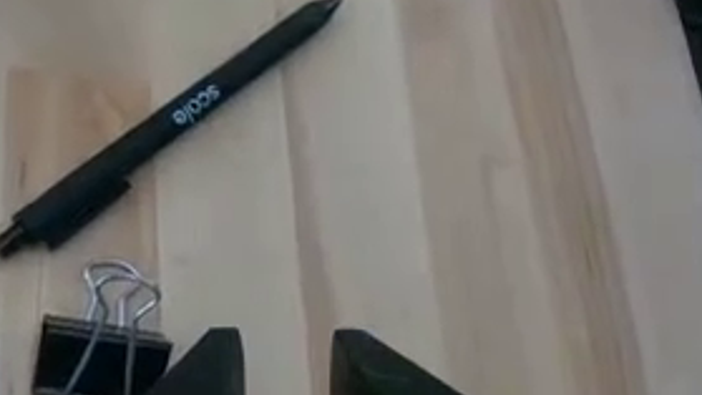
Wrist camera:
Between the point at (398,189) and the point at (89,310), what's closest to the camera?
The point at (89,310)
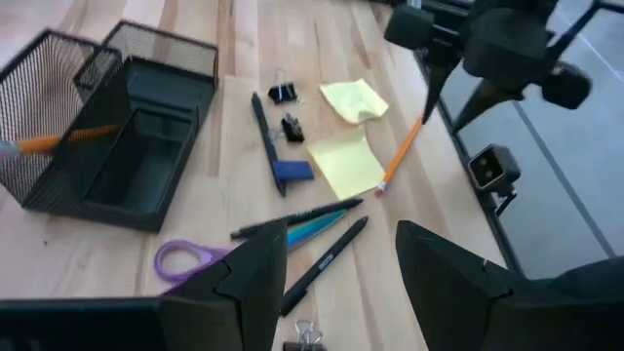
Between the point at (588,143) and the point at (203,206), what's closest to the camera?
The point at (203,206)
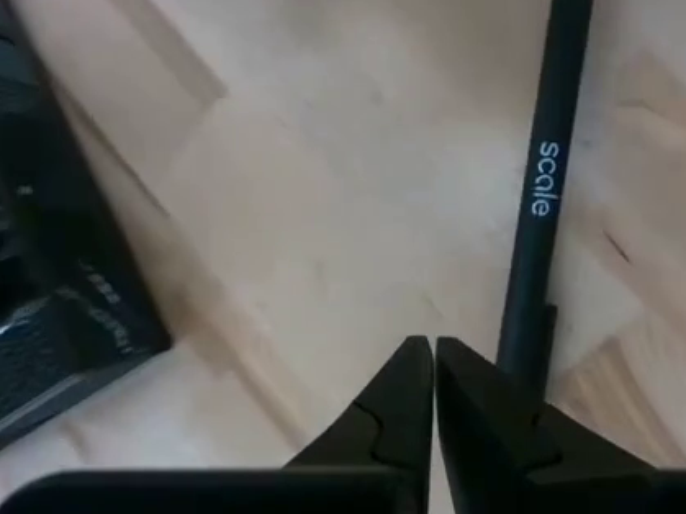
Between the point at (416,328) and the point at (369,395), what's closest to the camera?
The point at (369,395)
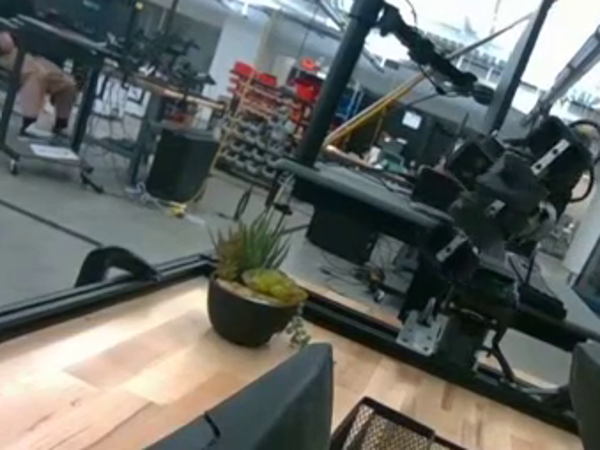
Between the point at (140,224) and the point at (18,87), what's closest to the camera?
The point at (140,224)
